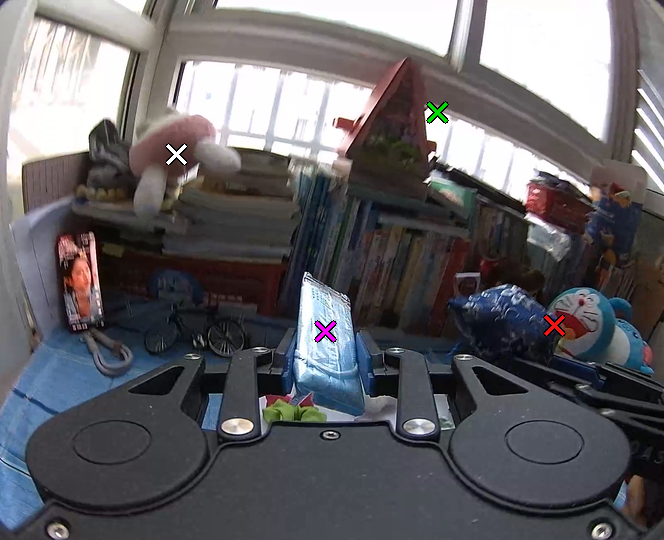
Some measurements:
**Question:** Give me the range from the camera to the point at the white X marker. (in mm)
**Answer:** ~419 mm.

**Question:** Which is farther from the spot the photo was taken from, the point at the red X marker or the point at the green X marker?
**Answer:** The point at the green X marker.

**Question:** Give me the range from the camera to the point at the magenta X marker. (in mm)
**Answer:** ~139 mm.

